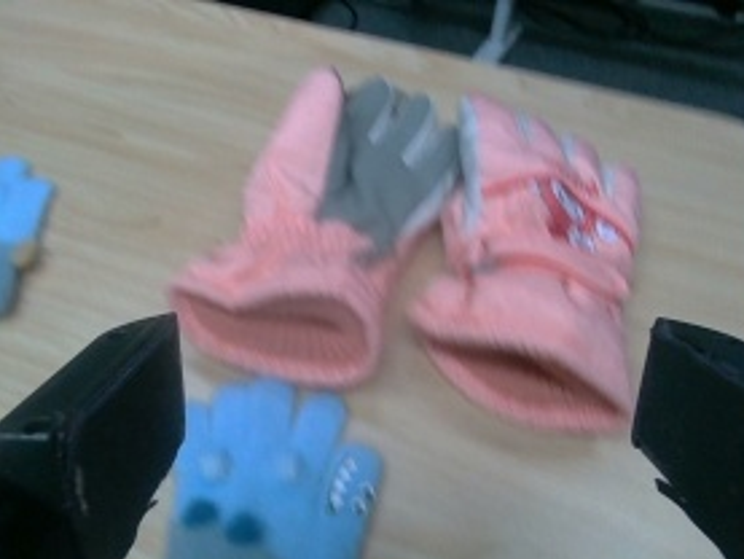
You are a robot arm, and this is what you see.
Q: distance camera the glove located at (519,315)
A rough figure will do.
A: 23 cm
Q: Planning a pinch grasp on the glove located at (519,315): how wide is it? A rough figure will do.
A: 8 cm
